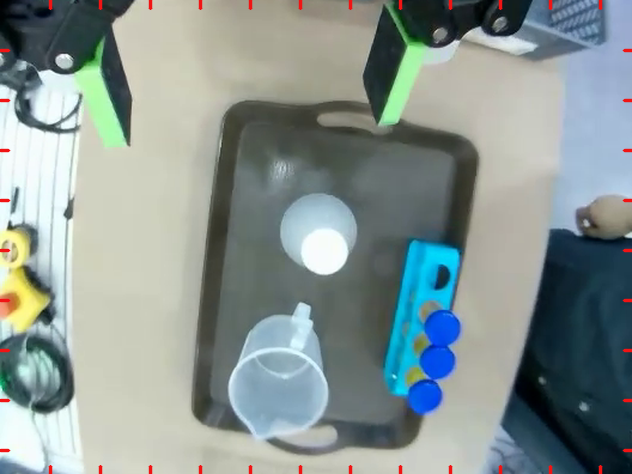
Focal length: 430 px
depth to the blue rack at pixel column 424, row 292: 17.6in
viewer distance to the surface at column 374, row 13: 18.3in
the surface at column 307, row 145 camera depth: 18.9in
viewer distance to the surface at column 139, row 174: 19.0in
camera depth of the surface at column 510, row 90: 18.9in
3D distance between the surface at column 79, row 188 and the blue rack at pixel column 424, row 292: 16.7in
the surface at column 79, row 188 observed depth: 18.9in
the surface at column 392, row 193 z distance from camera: 19.3in
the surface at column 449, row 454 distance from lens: 21.5in
